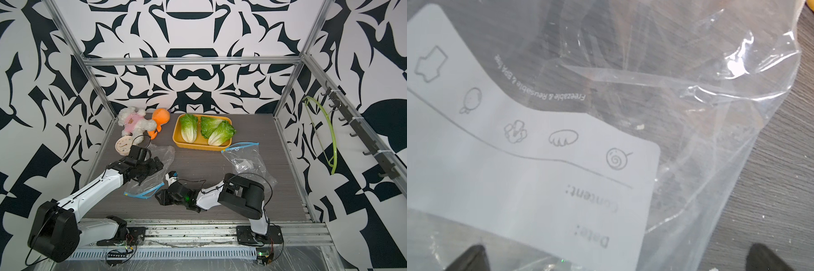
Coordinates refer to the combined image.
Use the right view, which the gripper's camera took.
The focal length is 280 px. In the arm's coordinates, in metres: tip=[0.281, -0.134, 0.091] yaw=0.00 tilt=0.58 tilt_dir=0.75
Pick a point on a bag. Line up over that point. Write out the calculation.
Bag: at (462, 121)
Going straight down, the gripper lands at: (555, 183)
Offset right in the picture ~ -0.046 m
Offset up in the picture ~ 0.037 m
Picture right, in the arm's axes = (cos(yaw), sin(yaw)) = (cos(0.00), sin(0.00)) = (1.000, 0.000)
Picture up, in the arm's axes = (-sin(yaw), cos(yaw)) = (0.000, 1.000)
Move = offset right * picture right + offset up * picture up = -0.046 * (1.000, 0.000) + 0.037 * (0.000, 1.000) = (-0.046, 0.037) m
New position = tip + move = (0.281, -0.134) + (-0.046, 0.037) = (0.235, -0.097) m
Distance to move = sqrt((-0.046)**2 + 0.037**2) = 0.059 m
Lined up before moving (within 0.02 m)? 0.059 >= 0.02, so no
